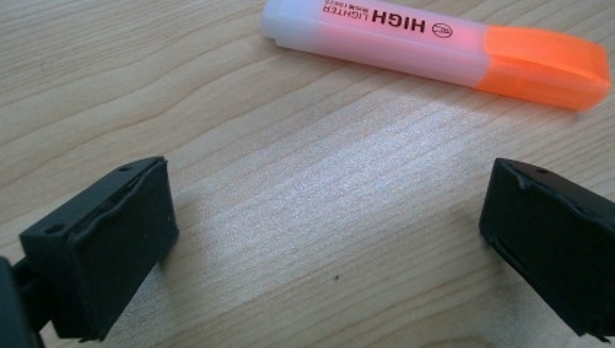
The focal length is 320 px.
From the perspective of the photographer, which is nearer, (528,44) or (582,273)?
(582,273)

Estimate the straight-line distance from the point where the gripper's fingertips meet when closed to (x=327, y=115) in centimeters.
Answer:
2.3

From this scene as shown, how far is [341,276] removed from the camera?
0.300 ft

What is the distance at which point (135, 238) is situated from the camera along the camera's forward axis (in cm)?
7.0

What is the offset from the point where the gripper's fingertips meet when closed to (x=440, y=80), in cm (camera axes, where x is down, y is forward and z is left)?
(-3.8, 0.8, -4.1)

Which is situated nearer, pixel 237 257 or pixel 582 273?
pixel 582 273

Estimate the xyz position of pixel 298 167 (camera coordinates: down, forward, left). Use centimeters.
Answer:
(-0.2, 10.5, 0.3)

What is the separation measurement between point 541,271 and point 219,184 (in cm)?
8.9

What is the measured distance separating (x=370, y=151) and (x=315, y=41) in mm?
46

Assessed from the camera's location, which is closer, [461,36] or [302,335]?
[302,335]

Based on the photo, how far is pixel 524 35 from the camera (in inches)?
4.33

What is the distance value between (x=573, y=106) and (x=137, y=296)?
157 millimetres

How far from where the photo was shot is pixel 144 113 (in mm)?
112

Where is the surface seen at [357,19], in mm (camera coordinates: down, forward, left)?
(-55, 111, -18)

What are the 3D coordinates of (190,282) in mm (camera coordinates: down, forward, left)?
(31, 90, 34)

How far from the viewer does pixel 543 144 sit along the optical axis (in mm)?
109

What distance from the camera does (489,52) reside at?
10.7cm

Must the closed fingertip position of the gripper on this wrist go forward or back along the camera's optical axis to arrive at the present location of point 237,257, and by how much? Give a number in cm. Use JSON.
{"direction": "back", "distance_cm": 1.8}

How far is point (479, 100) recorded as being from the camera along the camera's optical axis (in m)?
0.12

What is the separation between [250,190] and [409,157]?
55 millimetres

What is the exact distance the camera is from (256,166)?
0.10 m

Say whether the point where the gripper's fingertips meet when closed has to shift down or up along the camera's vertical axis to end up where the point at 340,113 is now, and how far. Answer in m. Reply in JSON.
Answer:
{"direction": "up", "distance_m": 0.024}

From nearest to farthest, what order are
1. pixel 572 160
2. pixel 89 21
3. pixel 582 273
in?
pixel 582 273
pixel 572 160
pixel 89 21

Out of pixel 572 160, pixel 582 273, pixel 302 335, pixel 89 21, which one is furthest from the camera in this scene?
pixel 89 21

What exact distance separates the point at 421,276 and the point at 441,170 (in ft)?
0.12

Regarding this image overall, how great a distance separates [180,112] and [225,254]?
54 millimetres

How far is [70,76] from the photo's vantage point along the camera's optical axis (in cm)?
11.8
